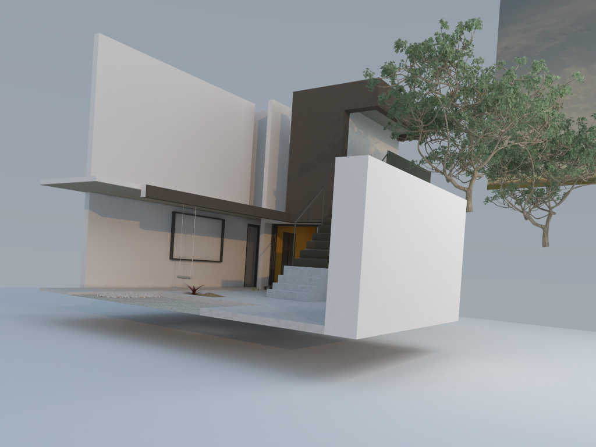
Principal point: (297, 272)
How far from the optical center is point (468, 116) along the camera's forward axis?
427 inches

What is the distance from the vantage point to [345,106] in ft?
45.4

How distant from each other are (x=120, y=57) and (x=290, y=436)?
10793mm

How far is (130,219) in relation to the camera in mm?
12679

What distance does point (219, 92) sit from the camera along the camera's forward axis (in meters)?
14.9

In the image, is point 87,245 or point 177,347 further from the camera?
point 87,245

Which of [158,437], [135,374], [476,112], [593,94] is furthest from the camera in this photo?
[593,94]

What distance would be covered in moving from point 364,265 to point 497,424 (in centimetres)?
242

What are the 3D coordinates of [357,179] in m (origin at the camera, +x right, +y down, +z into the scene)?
(0.77, -1.19, 6.62)

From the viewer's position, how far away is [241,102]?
619 inches

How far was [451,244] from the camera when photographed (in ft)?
31.0

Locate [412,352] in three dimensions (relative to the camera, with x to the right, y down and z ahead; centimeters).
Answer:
(220, 154, 985)

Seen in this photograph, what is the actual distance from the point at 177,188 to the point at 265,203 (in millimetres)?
2922

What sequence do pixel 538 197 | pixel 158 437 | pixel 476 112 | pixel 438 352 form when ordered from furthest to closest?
pixel 538 197, pixel 476 112, pixel 438 352, pixel 158 437

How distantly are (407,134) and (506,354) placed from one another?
18.8 ft

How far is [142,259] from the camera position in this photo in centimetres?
1306

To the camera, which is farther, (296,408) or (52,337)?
(52,337)

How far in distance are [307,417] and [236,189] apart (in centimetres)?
1141

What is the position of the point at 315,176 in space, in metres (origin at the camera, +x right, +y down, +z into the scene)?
(0.48, -2.66, 14.35)

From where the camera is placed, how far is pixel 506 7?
2337 centimetres

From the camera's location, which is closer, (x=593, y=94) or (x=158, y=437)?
(x=158, y=437)

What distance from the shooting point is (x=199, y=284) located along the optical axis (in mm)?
14742

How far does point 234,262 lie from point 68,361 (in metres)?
8.96
